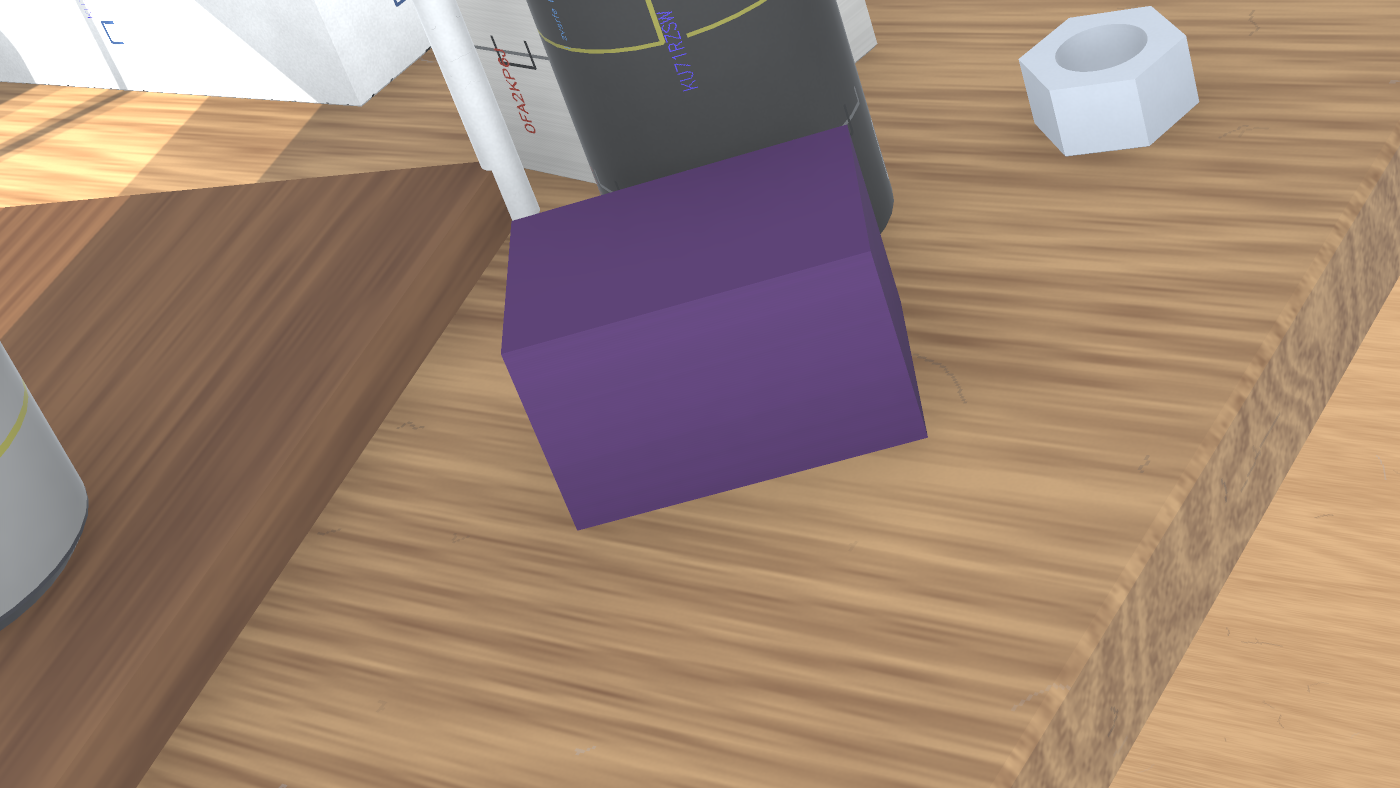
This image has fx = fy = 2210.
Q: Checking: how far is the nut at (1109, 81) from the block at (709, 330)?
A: The vector from the nut at (1109, 81) to the block at (709, 330) has a length of 12.2 cm.
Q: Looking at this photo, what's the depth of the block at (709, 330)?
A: The depth at the block at (709, 330) is 40.2 cm.
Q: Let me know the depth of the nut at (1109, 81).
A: By my estimate, the nut at (1109, 81) is 47.0 cm from the camera.
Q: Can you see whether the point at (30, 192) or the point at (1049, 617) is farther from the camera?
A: Of the pair the point at (30, 192) and the point at (1049, 617), the one farther out is the point at (30, 192).
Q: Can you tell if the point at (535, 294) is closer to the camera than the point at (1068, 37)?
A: yes
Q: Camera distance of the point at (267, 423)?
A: Along the camera's viewing axis, the point at (267, 423) is 46.3 cm out.
